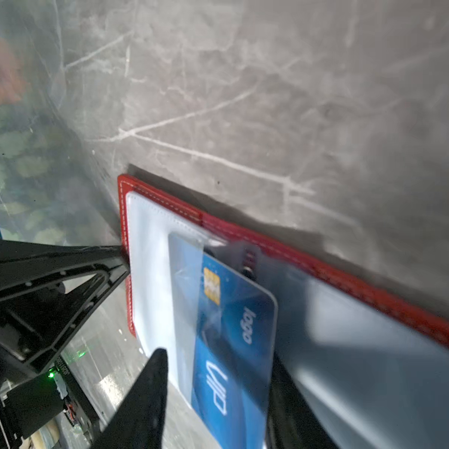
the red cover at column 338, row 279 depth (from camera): 0.073 metres
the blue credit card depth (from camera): 0.087 metres
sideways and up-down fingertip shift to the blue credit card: Right 0.010 metres, up 0.022 metres
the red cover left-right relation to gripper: Right
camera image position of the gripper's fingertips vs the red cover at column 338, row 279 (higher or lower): Lower
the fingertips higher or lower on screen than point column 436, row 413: Higher
